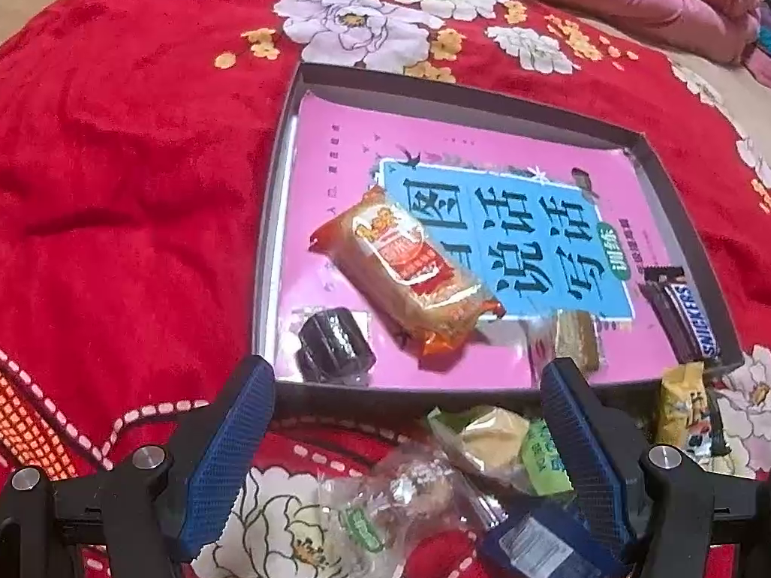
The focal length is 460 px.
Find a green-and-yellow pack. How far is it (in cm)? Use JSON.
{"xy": [497, 438], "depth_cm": 18.5}
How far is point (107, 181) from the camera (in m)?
0.234
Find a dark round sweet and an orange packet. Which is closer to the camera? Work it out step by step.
Dark round sweet: pixel (335, 340), depth ~ 19.7 cm
Orange packet: pixel (407, 272), depth ~ 22.8 cm
Depths: 19.7 < 22.8
Answer: dark round sweet
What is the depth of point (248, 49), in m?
0.338
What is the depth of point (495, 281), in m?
0.270
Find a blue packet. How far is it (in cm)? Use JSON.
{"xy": [538, 550], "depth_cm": 16.2}
